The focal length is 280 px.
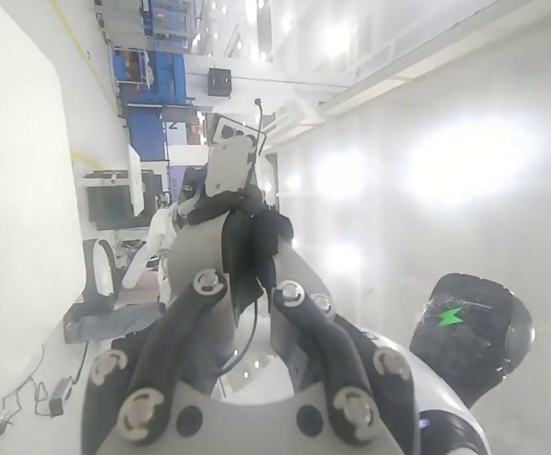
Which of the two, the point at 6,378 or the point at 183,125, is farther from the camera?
the point at 183,125

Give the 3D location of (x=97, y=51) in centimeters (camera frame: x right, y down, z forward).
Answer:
(-260.0, -255.3, 382.9)

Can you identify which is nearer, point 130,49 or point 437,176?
point 437,176

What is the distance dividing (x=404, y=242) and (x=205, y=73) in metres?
4.464

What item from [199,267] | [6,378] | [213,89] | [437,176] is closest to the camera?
[199,267]

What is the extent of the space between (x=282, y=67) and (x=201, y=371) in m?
6.070

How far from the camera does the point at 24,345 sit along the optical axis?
1.309ft

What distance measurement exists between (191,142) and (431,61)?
15.346 feet

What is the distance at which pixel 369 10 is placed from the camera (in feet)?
11.955

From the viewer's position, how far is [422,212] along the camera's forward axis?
2.972 meters

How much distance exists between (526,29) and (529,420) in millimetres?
2987

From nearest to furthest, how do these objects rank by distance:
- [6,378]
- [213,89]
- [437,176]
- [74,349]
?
[6,378]
[74,349]
[437,176]
[213,89]

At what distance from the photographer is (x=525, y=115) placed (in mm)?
2118

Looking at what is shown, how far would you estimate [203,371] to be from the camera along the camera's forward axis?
87mm

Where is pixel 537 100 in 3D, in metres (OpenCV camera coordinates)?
(1.816, -0.891, 2.075)

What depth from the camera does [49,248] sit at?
516 mm

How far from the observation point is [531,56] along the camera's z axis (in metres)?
2.112

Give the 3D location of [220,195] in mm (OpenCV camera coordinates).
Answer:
(-30, -17, 147)

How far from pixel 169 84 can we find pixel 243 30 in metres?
2.275

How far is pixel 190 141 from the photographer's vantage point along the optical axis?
5.856 meters

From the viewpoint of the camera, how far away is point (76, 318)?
203.1 centimetres

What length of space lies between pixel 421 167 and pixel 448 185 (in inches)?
13.45

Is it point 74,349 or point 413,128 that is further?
point 413,128
